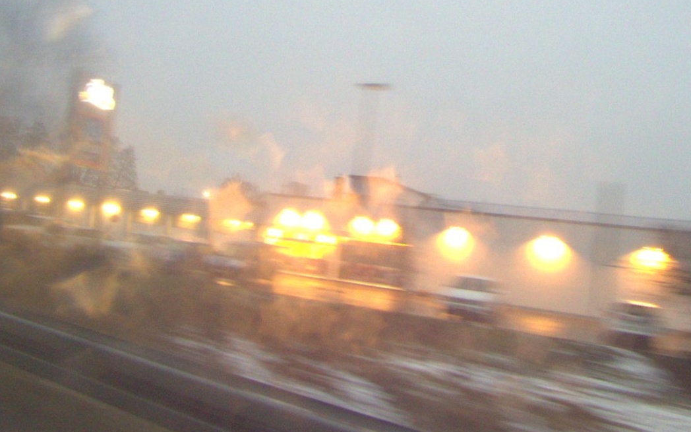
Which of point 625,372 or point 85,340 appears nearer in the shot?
point 85,340

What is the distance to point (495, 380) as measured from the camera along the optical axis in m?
15.3

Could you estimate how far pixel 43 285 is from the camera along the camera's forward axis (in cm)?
1343

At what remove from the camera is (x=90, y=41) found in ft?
40.7

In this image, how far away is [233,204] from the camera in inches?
2295

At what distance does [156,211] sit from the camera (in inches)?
2455

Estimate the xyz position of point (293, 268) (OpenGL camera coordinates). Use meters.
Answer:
(-3.13, -3.12, -39.87)

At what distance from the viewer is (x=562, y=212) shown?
106 ft

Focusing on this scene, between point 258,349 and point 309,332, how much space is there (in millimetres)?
2406

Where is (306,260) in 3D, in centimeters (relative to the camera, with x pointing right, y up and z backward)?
(-230, -260, -3952)

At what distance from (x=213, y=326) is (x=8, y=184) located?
24.2 feet

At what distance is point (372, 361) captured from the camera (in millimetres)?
15112

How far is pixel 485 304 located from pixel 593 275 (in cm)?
1119

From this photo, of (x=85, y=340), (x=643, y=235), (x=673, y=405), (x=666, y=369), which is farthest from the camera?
(x=643, y=235)

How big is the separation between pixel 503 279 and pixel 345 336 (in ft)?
59.1

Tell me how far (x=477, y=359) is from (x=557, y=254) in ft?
54.5

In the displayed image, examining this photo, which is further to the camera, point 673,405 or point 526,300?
point 526,300

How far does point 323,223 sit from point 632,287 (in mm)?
17699

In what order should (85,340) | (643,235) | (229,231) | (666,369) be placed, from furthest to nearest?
(229,231)
(643,235)
(666,369)
(85,340)

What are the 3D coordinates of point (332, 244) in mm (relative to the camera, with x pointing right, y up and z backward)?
(-690, -1638, -38639)

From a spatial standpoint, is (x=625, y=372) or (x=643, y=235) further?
(x=643, y=235)

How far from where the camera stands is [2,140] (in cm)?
1148

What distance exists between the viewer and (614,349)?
2025cm
